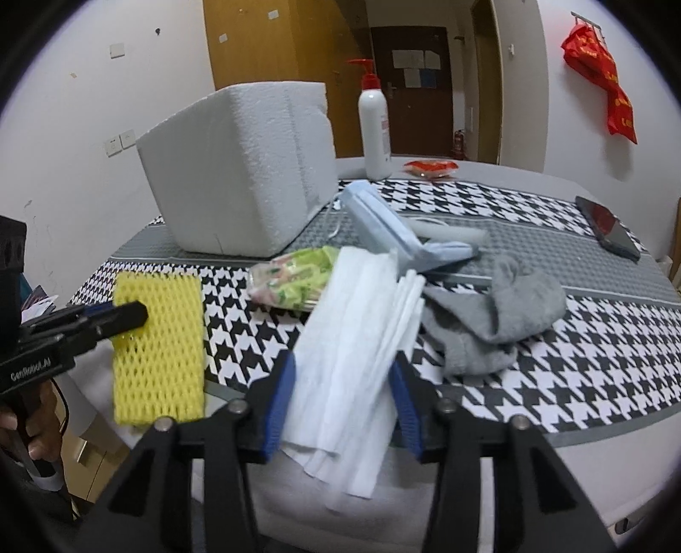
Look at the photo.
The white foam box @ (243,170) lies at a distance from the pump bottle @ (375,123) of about 23.6 centimeters.
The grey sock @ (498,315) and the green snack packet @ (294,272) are 12.7 centimeters apart.
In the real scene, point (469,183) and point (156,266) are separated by 46.8 centimeters, point to point.
